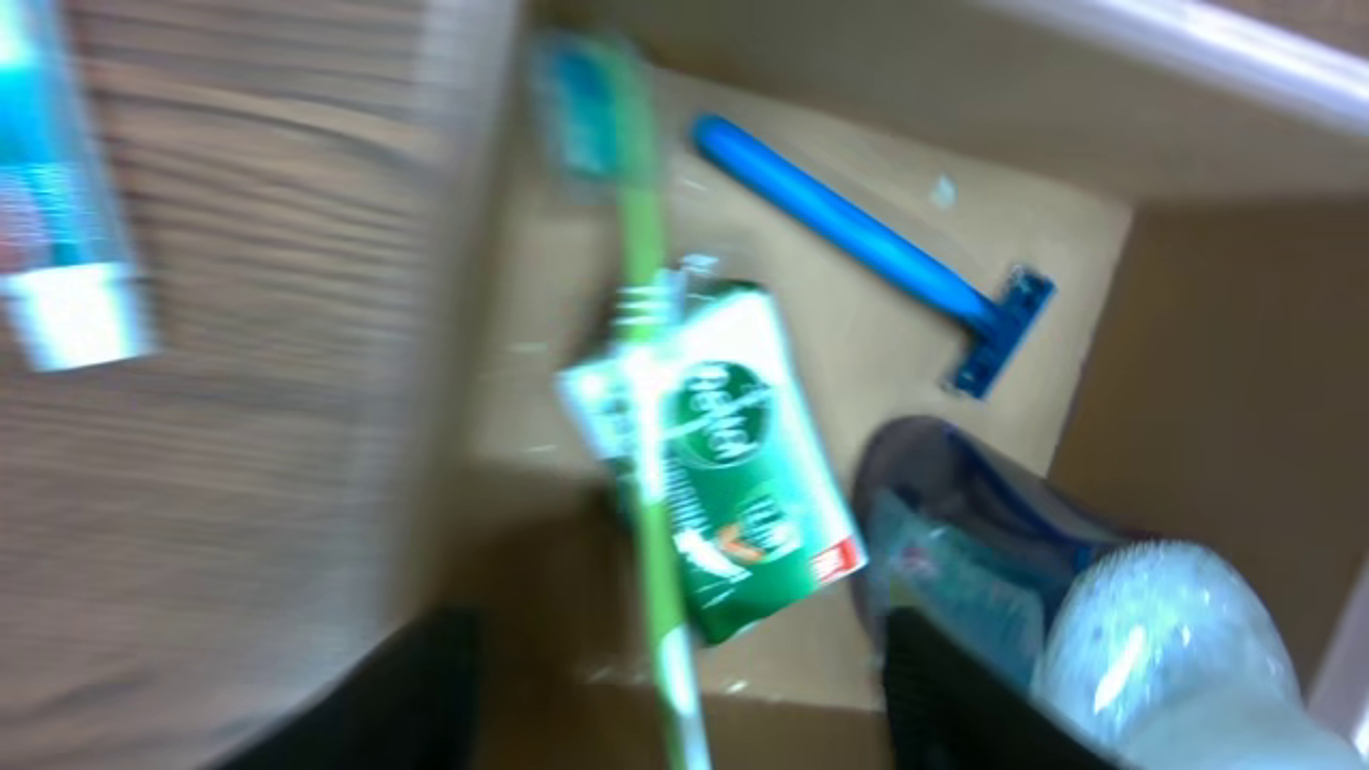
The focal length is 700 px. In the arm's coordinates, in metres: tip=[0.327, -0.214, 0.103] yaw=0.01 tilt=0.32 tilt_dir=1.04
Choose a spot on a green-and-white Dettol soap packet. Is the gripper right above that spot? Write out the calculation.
Green-and-white Dettol soap packet: at (766, 542)
Going straight down, the gripper lands at: (629, 462)
Gap right in the image ≈ 0.036 m
Gap up in the image ≈ -0.023 m
Image right, in the arm's axes = (cos(yaw), sin(yaw)) = (cos(0.01), sin(0.01)) = (1.000, 0.010)
Image up, in the arm's axes = (-sin(yaw), cos(yaw)) = (-0.010, 1.000)
Move = gap right × image right + gap up × image up = 0.036 × (1.000, 0.010) + (-0.023) × (-0.010, 1.000) = (0.036, -0.023) m
Target = tip + move = (0.327, -0.214) + (0.036, -0.023) = (0.363, -0.237) m
Distance to move = √(0.036² + (-0.023)²) = 0.043 m
Lined up (within 0.02 m)? 0.043 ≥ 0.02, so no
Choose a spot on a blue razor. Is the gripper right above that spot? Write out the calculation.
Blue razor: at (1000, 319)
Going straight down, the gripper lands at: (629, 462)
Gap right in the image ≈ 0.113 m
Gap up in the image ≈ 0.033 m
Image right, in the arm's axes = (cos(yaw), sin(yaw)) = (cos(0.01), sin(0.01)) = (1.000, 0.010)
Image up, in the arm's axes = (-sin(yaw), cos(yaw)) = (-0.010, 1.000)
Move = gap right × image right + gap up × image up = 0.113 × (1.000, 0.010) + 0.033 × (-0.010, 1.000) = (0.113, 0.034) m
Target = tip + move = (0.327, -0.214) + (0.113, 0.034) = (0.440, -0.180) m
Distance to move = √(0.113² + 0.034²) = 0.118 m
Lined up (within 0.02 m)? 0.118 ≥ 0.02, so no
